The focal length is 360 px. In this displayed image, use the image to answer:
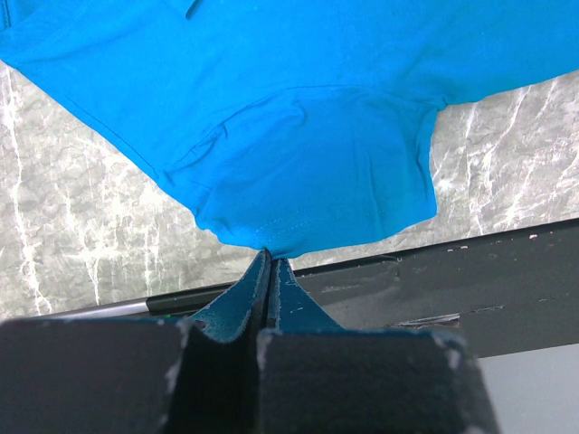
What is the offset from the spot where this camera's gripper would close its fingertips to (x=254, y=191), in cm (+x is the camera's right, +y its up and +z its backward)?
(-1.9, 3.8, -11.3)

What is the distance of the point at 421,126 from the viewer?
24.0 cm

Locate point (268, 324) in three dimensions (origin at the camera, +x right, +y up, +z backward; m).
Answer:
(-0.005, -0.024, -0.080)

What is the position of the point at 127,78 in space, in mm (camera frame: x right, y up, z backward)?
(-111, 97, -242)

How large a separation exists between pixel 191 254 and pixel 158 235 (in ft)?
0.101

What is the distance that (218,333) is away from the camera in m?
0.070

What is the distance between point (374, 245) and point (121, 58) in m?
0.229

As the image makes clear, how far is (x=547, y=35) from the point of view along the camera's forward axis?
22.0 cm

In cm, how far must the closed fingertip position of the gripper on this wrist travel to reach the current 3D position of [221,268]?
16.4

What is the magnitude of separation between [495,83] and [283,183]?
156 millimetres

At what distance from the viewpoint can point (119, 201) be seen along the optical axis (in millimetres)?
283

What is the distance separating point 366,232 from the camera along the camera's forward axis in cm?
26.9

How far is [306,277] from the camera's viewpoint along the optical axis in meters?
0.300

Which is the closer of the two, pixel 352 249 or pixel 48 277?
pixel 352 249

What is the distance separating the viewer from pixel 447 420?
2.8 centimetres

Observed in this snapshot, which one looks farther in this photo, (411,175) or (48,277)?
(48,277)

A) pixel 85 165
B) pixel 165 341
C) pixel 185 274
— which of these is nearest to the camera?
pixel 165 341

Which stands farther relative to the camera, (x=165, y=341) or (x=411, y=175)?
(x=411, y=175)

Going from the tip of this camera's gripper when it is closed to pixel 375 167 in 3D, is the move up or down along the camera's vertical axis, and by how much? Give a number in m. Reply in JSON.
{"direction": "up", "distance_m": 0.054}

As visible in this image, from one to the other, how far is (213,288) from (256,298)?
228 millimetres

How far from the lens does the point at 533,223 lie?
0.893 feet

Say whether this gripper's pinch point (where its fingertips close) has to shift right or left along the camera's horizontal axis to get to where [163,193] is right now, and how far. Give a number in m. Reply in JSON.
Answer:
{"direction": "left", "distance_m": 0.092}

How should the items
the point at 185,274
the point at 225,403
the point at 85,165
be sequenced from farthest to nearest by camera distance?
the point at 185,274
the point at 85,165
the point at 225,403

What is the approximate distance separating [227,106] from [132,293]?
0.190m

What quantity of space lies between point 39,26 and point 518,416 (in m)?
0.523

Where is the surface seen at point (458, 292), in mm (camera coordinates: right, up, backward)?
(143, -62, -296)

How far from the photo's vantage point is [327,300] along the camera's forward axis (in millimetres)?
306
